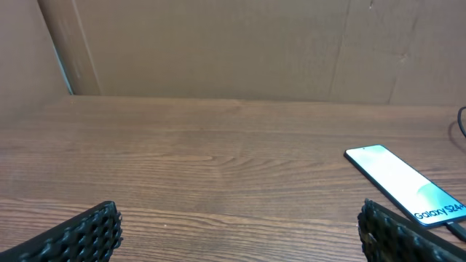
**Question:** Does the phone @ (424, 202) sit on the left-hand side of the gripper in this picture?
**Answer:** No

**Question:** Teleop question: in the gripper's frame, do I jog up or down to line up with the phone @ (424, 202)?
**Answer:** Down

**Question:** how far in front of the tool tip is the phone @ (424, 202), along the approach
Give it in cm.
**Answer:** About 16.0 centimeters

